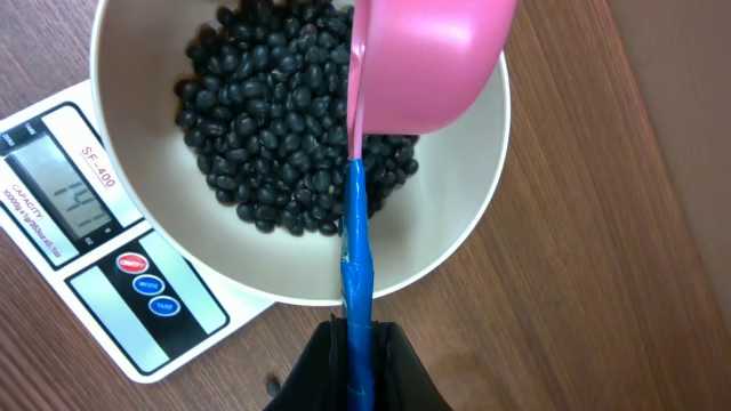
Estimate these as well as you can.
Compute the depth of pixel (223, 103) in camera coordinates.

Around 18.0cm.

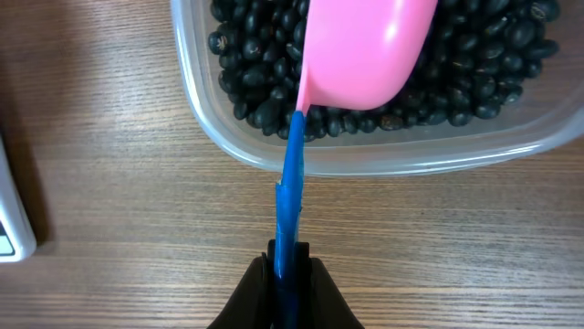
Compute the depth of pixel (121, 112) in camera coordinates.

Around 20.0cm.

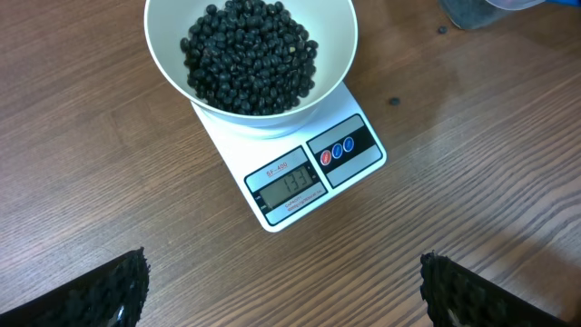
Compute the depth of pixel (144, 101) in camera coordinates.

Around 31.1cm.

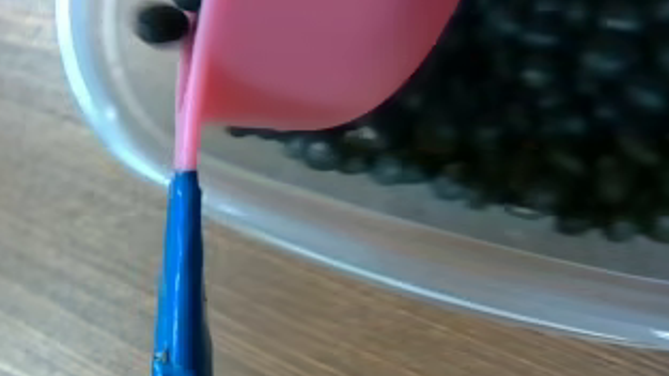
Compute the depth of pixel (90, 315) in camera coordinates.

Around 23.0cm.

